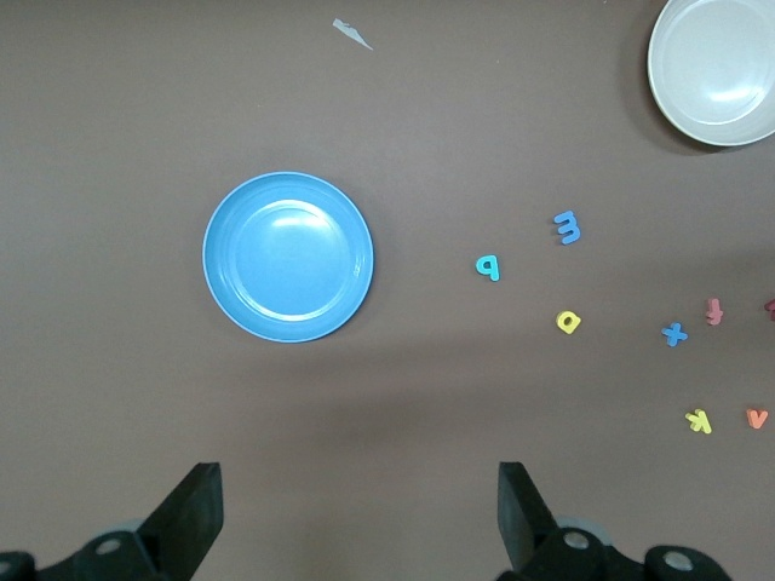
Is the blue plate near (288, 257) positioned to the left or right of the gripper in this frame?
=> left
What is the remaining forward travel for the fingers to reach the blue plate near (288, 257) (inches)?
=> roughly 15.8 in
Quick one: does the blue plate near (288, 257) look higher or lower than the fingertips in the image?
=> higher
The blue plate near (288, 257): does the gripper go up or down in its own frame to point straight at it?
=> up
